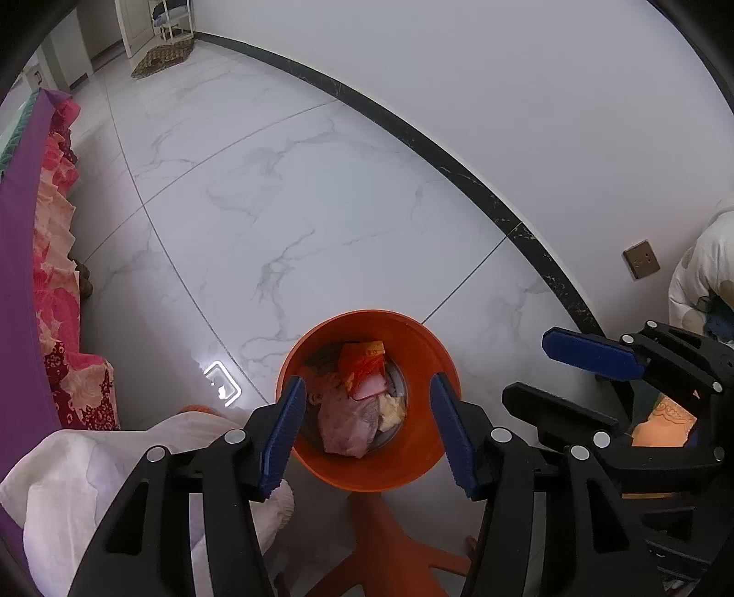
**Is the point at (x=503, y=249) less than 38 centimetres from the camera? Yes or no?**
no

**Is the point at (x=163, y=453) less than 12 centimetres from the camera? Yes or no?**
yes

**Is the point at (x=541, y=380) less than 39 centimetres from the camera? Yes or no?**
no

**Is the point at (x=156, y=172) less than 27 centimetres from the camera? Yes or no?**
no

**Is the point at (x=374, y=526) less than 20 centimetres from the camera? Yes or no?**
no

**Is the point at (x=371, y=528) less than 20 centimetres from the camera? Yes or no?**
no

